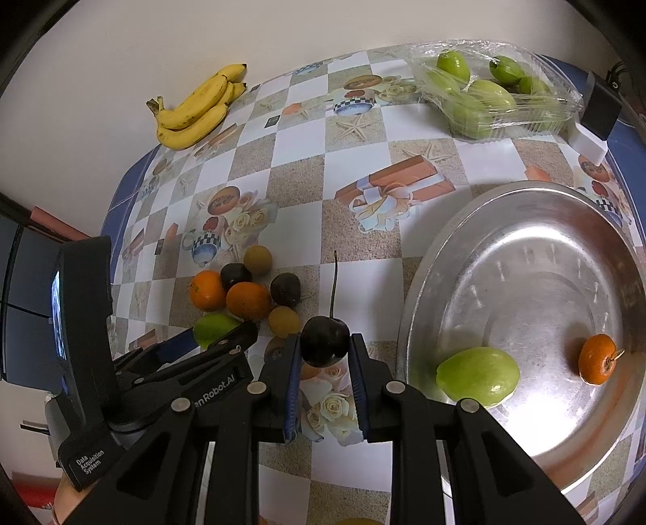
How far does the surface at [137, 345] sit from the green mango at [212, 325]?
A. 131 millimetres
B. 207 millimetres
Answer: B
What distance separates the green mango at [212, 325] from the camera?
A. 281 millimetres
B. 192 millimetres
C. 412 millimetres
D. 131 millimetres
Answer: B
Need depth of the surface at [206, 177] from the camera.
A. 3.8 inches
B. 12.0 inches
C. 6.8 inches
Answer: B
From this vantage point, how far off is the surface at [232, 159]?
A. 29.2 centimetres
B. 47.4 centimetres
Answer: A
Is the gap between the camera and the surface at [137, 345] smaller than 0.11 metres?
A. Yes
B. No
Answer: B
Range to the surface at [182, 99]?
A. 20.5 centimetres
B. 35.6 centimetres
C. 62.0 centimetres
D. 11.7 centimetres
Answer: B
